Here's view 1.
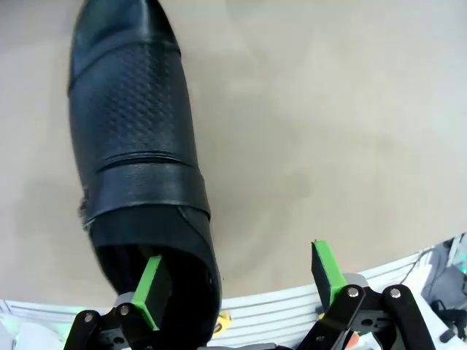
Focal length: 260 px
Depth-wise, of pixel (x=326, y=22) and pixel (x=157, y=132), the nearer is pixel (x=157, y=132).
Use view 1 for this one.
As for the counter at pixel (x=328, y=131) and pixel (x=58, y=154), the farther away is the counter at pixel (x=328, y=131).
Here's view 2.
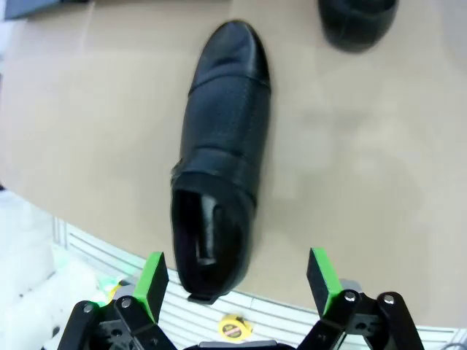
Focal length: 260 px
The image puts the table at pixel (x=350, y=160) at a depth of 25 centimetres.
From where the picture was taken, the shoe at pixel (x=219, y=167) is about 20 centimetres away.
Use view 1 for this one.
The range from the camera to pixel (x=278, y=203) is 23 centimetres.
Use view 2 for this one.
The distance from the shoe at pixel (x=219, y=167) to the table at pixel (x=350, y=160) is 14 centimetres.
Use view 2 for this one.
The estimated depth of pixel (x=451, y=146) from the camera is 21 centimetres.
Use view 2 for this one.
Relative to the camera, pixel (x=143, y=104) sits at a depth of 30 centimetres.
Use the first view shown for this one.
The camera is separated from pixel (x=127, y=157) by 12 centimetres.
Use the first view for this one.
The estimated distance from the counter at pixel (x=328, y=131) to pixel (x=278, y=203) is 8 centimetres.
